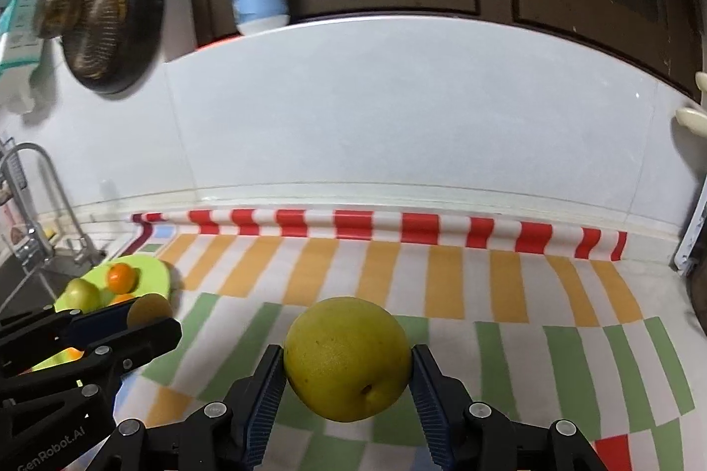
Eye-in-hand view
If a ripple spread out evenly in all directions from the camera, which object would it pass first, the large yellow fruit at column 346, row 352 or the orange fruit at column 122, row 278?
the large yellow fruit
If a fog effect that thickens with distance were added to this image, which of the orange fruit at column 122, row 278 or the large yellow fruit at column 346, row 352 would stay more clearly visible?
the large yellow fruit
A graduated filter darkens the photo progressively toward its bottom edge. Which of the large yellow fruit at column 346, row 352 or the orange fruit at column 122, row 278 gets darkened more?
the large yellow fruit
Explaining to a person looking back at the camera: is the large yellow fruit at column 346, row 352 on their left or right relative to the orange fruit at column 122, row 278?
left
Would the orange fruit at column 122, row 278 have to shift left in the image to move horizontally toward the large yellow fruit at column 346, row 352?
no
